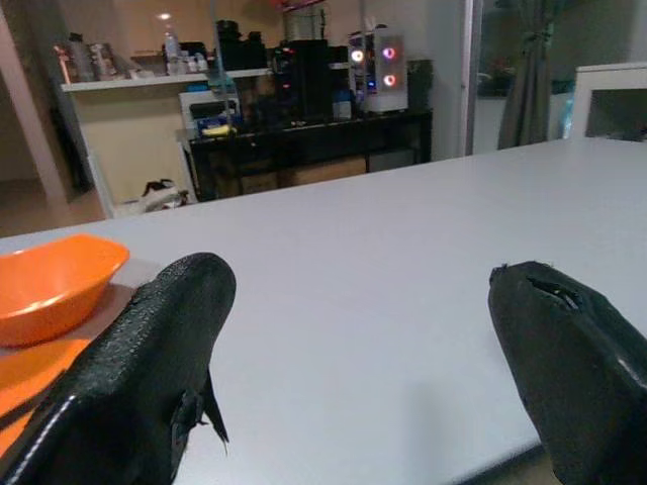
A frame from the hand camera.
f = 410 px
The distance from the surface at 598,297 to the surface at 545,146 is 102.9 centimeters.
The distance from the surface at 619,378 to the surface at 610,340 is 0.6 centimeters.
The distance from the surface at 382,390 to the surface at 503,465 is 8.4 centimeters.
In camera coordinates, the surface at 503,465 has a depth of 21.6 centimeters.
